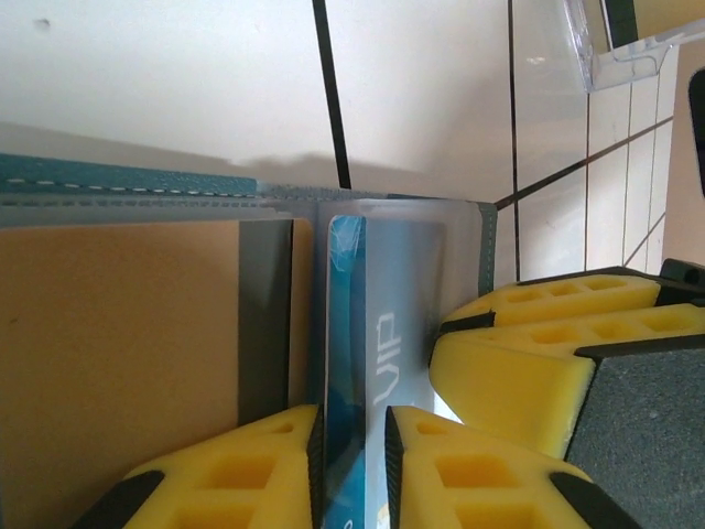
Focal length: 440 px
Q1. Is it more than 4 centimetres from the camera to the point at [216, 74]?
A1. yes

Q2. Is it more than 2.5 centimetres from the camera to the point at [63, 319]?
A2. yes

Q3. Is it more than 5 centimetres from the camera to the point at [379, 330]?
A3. yes

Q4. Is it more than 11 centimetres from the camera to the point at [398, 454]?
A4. no

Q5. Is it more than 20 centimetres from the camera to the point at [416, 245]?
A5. no

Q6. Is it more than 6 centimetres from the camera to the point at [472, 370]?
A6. yes

